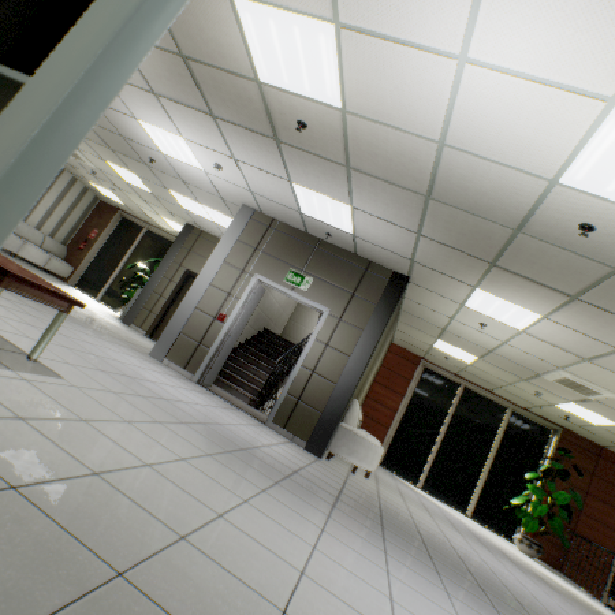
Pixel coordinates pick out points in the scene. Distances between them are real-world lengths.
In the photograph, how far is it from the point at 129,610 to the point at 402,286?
21.8 ft

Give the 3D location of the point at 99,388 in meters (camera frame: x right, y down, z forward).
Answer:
(-1.68, 0.64, 3.58)

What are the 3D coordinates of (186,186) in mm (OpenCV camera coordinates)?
(-2601, -2616, 9144)

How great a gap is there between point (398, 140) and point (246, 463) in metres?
3.31

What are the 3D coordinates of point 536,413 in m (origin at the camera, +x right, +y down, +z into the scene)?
(6.30, 2.86, 12.46)

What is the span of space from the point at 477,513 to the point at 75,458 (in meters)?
12.5

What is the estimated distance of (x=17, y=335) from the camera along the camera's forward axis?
12.4 feet

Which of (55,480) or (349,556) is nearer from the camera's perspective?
(55,480)

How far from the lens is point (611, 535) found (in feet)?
38.1

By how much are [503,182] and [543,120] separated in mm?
893

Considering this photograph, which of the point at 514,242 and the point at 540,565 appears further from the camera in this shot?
the point at 540,565

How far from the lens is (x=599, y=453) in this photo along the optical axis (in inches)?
475

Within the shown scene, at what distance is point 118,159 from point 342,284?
6.27 metres

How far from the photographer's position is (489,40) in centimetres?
272

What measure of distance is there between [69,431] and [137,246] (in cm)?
1457

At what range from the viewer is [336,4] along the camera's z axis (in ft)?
9.97

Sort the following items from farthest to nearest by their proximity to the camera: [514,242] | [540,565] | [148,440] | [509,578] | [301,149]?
[540,565], [509,578], [301,149], [514,242], [148,440]

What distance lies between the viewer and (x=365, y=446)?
749 cm

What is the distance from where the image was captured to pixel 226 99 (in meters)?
5.01

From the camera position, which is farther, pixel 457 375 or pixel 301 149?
pixel 457 375

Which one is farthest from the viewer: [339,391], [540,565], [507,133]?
[540,565]

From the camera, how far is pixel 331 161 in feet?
17.0

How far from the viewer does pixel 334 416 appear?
7.12m
